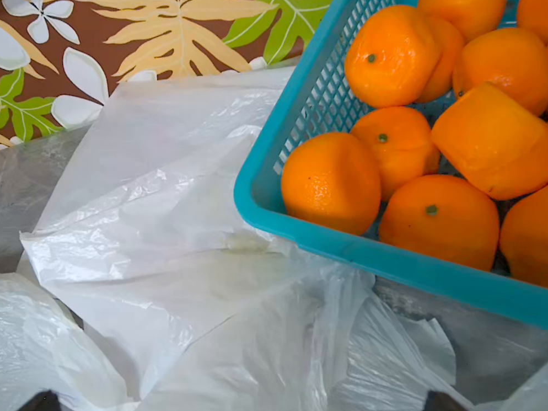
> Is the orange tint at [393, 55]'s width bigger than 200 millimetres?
No.
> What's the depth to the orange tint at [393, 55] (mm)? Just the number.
288
